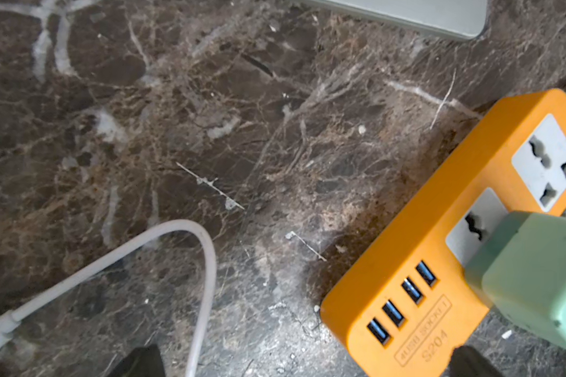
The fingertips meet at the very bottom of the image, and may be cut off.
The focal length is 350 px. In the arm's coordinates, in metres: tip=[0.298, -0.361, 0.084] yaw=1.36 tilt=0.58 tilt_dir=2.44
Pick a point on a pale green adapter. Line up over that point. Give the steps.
Pale green adapter: at (558, 270)
Spot straight below the gripper: (257, 288)
Error right in the picture ≈ 0.096 m
Error up in the picture ≈ 0.016 m
Picture right, in the arm's axes = (cos(yaw), sin(yaw)) = (cos(1.36), sin(1.36)) = (0.209, 0.978)
Picture up, in the arm's axes = (-sin(yaw), cos(yaw)) = (-0.978, 0.209)
Move = error right * picture right + error up * picture up = 0.096 * (0.209, 0.978) + 0.016 * (-0.978, 0.209) = (0.004, 0.097) m
Goal = tip + move = (0.298, -0.361) + (0.004, 0.097) = (0.302, -0.264) m
Length of the move = sqrt(0.004^2 + 0.097^2) = 0.097 m
Lined up before the move (within 0.02 m)? 0.097 >= 0.02, so no
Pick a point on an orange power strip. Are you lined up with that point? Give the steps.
Orange power strip: at (402, 309)
Spot straight below the gripper: (257, 288)
Error right in the picture ≈ 0.057 m
Error up in the picture ≈ -0.005 m
Picture right, in the arm's axes = (cos(yaw), sin(yaw)) = (cos(1.36), sin(1.36)) = (0.209, 0.978)
Picture up, in the arm's axes = (-sin(yaw), cos(yaw)) = (-0.978, 0.209)
Move = error right * picture right + error up * picture up = 0.057 * (0.209, 0.978) + (-0.005) * (-0.978, 0.209) = (0.017, 0.055) m
Goal = tip + move = (0.298, -0.361) + (0.017, 0.055) = (0.315, -0.306) m
Length of the move = sqrt(0.017^2 + 0.055^2) = 0.058 m
Lined up (within 0.02 m)? 0.058 >= 0.02, so no
